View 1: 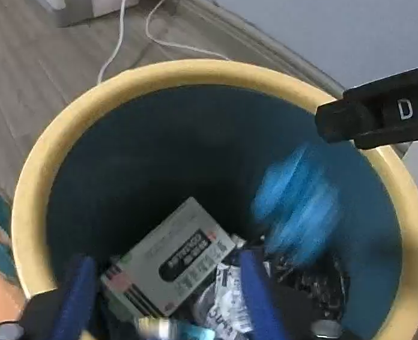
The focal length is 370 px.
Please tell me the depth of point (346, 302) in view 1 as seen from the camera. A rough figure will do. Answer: About 254 mm
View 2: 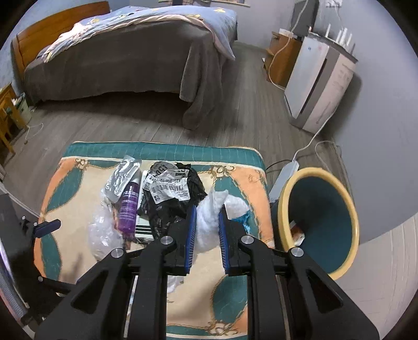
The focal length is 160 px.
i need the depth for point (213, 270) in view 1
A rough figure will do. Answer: About 358 mm
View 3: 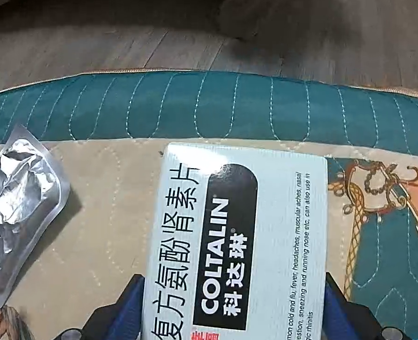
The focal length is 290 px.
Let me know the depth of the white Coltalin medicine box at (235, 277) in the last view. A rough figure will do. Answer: About 97 mm
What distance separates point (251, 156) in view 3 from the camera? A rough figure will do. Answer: About 114 mm
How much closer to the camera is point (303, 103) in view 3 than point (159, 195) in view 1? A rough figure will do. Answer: 215 mm
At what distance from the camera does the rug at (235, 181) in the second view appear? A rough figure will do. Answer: About 313 mm
